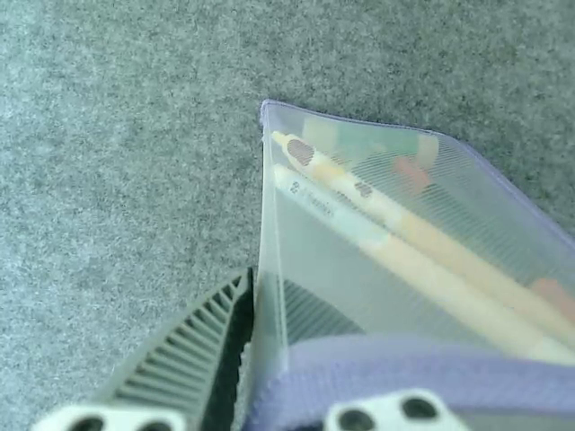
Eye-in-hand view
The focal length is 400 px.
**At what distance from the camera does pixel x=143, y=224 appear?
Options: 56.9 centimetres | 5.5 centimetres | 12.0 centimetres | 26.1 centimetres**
26.1 centimetres

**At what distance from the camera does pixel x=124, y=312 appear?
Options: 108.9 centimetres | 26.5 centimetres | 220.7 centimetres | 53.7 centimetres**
26.5 centimetres

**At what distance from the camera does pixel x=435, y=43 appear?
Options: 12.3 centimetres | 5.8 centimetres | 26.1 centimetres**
26.1 centimetres

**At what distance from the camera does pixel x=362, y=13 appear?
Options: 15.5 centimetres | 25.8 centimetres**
25.8 centimetres

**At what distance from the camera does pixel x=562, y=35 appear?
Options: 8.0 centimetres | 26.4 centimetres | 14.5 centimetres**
26.4 centimetres

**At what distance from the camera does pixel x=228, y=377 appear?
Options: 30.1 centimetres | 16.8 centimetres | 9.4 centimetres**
9.4 centimetres

